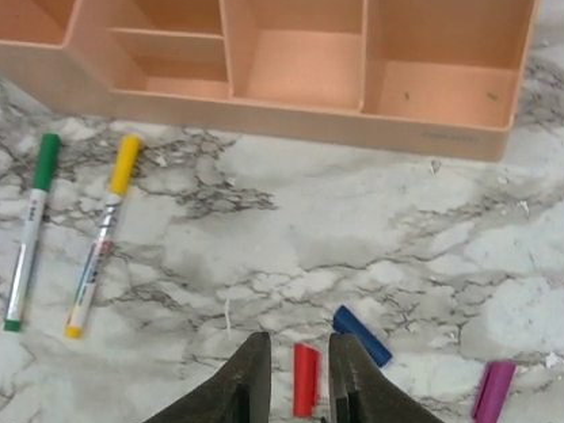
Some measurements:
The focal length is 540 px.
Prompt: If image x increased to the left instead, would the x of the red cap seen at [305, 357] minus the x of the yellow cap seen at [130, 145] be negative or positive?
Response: Negative.

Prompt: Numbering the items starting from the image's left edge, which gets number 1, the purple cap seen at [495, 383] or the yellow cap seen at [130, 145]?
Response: The yellow cap.

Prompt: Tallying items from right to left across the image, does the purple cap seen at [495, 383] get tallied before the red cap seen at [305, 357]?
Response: Yes.

